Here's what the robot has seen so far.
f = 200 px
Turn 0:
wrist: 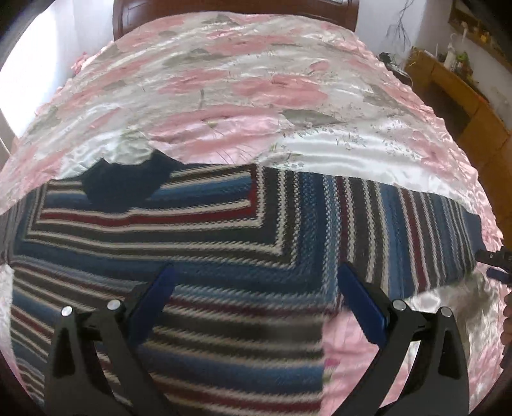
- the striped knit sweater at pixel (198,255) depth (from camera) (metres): 0.198
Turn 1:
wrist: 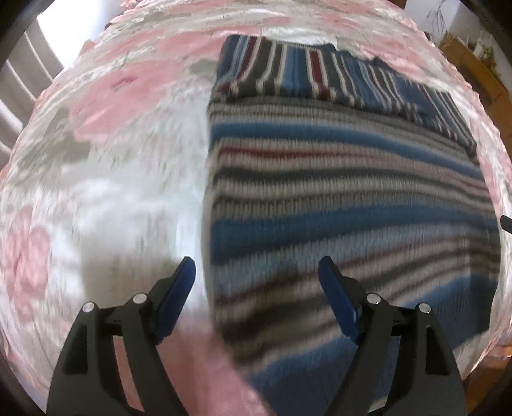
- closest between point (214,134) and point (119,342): point (119,342)
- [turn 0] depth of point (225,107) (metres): 0.333
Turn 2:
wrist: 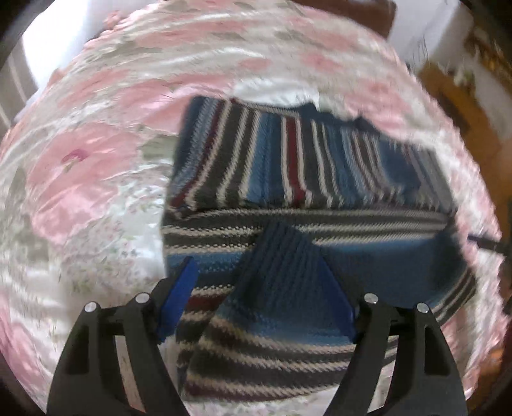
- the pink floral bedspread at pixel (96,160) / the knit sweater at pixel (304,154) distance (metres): 0.277
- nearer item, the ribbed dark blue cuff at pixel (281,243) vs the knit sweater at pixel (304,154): ribbed dark blue cuff
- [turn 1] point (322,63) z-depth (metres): 0.239
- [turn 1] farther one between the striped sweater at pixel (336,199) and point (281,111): point (281,111)
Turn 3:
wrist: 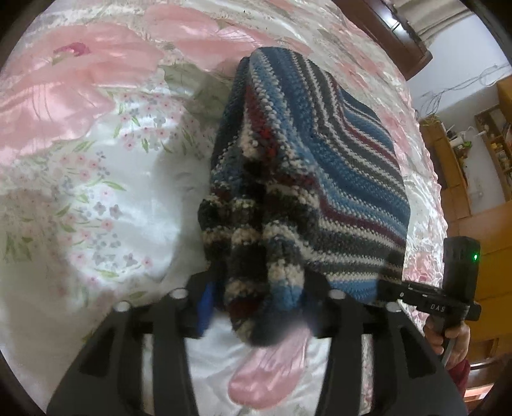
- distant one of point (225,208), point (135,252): point (225,208)
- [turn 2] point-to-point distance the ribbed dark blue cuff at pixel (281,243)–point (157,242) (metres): 0.120
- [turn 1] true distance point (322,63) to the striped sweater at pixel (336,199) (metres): 0.243
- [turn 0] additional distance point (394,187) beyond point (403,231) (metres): 0.037
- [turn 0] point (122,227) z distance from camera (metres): 0.215
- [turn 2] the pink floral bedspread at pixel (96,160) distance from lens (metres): 0.186
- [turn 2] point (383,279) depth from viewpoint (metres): 0.192
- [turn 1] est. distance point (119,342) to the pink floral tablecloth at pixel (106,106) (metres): 0.292
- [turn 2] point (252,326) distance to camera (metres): 0.139
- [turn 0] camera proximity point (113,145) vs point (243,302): point (243,302)
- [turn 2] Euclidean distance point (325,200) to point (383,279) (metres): 0.122
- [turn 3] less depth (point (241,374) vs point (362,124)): point (241,374)
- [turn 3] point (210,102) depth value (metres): 0.148
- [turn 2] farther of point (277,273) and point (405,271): point (405,271)
